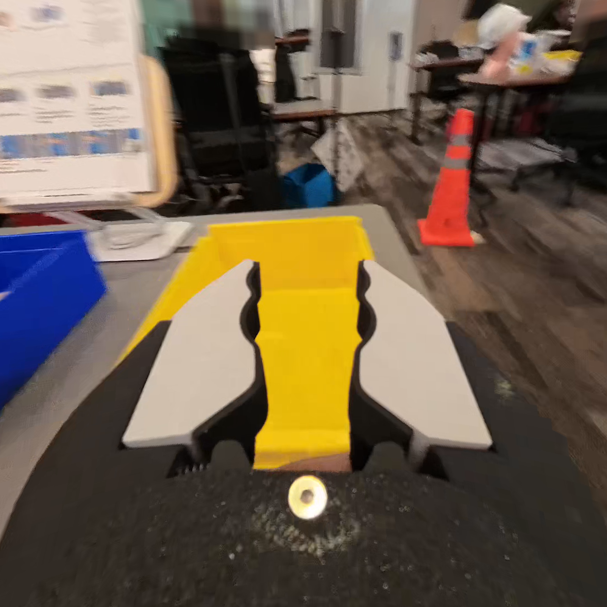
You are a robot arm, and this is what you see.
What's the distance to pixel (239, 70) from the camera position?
1420 mm
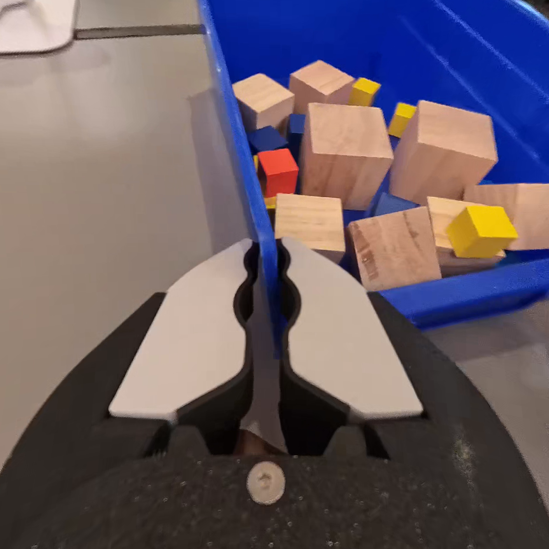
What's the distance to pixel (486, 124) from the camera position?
214 mm
